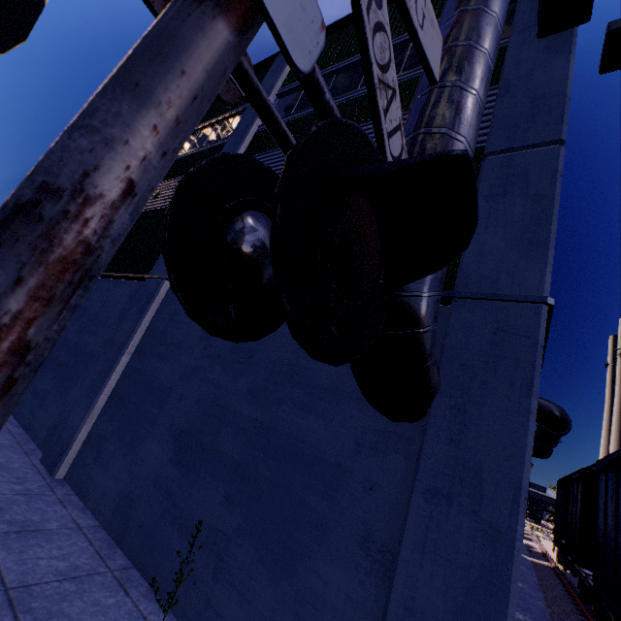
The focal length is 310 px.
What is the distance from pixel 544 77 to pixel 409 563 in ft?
22.8

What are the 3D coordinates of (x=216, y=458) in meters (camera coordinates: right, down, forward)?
(-1.49, 2.35, 4.94)

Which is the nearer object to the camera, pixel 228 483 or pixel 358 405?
pixel 358 405

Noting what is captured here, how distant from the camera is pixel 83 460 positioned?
6.65 m

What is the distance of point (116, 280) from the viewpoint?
10180 mm

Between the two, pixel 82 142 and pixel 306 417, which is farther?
pixel 306 417

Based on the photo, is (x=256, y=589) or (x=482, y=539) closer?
(x=482, y=539)

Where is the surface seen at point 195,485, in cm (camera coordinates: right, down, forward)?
(-182, 277, 491)

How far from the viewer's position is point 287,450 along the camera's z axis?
4395mm

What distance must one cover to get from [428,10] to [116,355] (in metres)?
8.42

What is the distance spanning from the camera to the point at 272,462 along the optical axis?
4.43 m

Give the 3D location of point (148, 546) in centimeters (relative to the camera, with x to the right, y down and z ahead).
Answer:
(-251, 367, 482)

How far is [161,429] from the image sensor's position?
5887 mm

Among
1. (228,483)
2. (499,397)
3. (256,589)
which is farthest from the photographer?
(228,483)

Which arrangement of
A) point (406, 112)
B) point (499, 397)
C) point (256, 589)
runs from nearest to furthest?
1. point (499, 397)
2. point (256, 589)
3. point (406, 112)

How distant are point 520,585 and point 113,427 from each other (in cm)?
1651

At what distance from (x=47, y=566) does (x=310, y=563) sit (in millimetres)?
3600

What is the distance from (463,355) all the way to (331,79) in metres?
9.54

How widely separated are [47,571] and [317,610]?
3.61m

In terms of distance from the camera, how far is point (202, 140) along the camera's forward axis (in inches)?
501

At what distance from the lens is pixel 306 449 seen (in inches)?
168

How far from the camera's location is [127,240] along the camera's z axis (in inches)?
449

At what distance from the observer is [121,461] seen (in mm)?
6035
